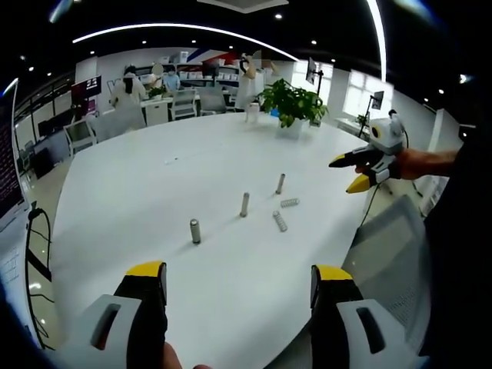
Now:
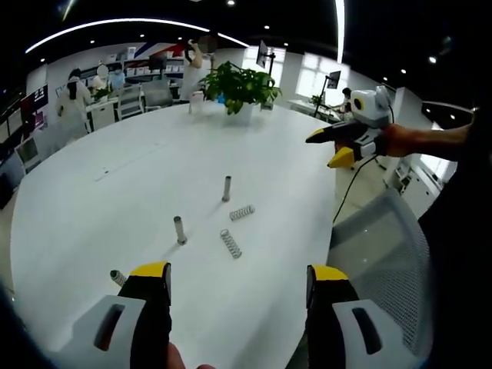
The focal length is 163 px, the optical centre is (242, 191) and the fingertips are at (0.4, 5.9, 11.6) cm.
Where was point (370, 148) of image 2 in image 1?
[384, 175]
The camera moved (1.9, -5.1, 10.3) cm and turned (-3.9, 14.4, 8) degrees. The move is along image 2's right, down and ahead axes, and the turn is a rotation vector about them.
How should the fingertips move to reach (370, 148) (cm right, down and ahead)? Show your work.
In image 1: (384, 175)
Lens distortion: too large to triangulate
Depth by eye ≈ 20.5 cm
Right of the camera ≈ 21.6 cm
Down from the camera ≈ -7.3 cm
Offset = (right, down, depth) - fingertips = (21.6, -7.3, 20.5) - (0.4, 5.9, 11.6) = (21.2, -13.2, 8.9) cm
Between the fingers? no
